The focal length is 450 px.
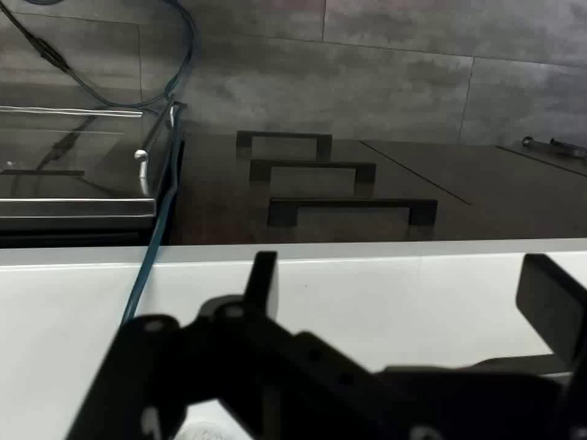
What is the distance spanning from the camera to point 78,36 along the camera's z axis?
4.267 feet

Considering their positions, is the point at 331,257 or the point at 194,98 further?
the point at 194,98

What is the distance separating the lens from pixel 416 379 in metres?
0.093

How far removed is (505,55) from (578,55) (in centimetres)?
29.2

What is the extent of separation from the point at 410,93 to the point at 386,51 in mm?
163

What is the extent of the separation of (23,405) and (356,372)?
38.2 cm

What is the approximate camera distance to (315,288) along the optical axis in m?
0.373

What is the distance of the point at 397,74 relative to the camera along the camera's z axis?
1.499m

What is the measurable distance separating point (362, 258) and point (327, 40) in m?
1.213

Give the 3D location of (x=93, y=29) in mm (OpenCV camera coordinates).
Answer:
(-565, -541, 1302)

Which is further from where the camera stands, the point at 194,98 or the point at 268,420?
the point at 194,98

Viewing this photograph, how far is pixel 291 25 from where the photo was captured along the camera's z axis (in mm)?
1392

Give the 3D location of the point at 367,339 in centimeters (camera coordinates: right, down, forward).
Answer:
(6.6, 10.6, 39.5)

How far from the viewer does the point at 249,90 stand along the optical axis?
1426 mm

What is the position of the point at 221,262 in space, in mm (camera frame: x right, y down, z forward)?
(-56, 33, 351)

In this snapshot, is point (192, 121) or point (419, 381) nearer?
point (419, 381)

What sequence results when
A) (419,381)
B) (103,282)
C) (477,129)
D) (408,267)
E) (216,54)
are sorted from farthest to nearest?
(477,129) > (216,54) > (408,267) > (103,282) > (419,381)

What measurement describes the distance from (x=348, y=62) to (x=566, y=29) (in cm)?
80.8

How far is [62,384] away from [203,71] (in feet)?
3.863

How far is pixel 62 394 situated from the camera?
0.370m

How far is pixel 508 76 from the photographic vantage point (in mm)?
1568

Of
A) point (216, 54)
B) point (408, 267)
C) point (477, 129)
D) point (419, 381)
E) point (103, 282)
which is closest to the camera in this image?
point (419, 381)

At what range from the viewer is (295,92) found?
57.21 inches
